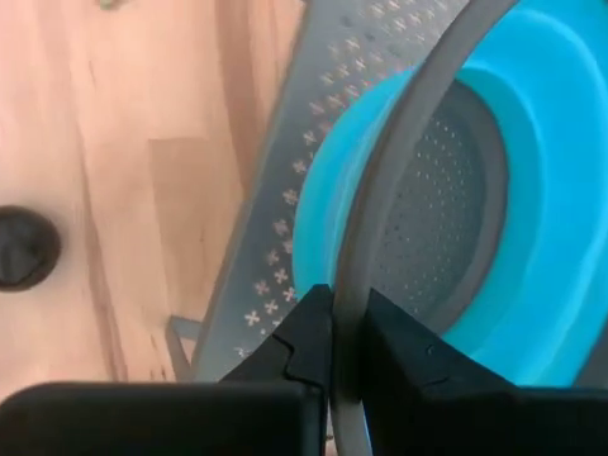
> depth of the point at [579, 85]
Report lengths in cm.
It's about 17.3 centimetres away.
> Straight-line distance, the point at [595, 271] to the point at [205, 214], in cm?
About 27.0 centimetres.
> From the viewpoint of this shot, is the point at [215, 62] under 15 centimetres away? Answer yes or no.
No
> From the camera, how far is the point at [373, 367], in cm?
About 8.1 centimetres from the camera.
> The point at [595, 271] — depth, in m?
Its depth is about 0.195 metres.
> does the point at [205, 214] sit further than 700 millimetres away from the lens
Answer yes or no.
No
